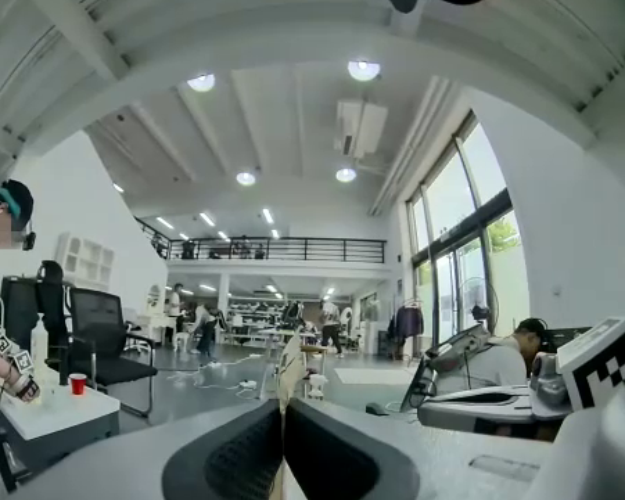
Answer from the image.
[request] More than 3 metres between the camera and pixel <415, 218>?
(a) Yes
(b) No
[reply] a
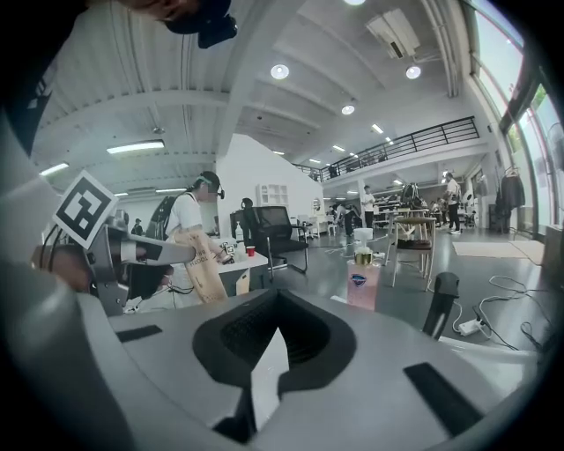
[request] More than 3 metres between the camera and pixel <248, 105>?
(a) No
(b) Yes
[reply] b
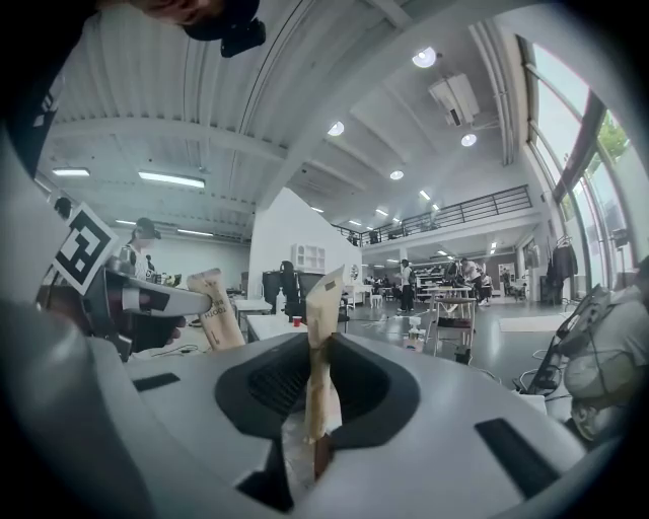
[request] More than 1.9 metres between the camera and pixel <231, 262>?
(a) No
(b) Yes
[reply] b
